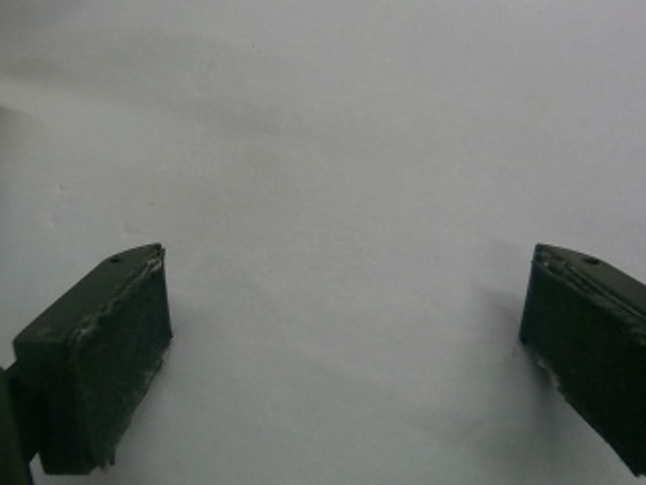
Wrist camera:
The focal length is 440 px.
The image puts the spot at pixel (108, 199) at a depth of 11.9 centimeters.
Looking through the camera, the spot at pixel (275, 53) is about 14.8 centimeters away.
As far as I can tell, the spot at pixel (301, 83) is 14.1 centimeters from the camera.
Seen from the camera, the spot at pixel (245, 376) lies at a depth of 10.0 centimeters.
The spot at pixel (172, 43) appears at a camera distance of 14.9 centimeters.
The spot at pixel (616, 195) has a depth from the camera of 12.5 centimeters.
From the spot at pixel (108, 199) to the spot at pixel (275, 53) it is 7.3 centimeters.
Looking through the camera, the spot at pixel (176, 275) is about 10.3 centimeters away.
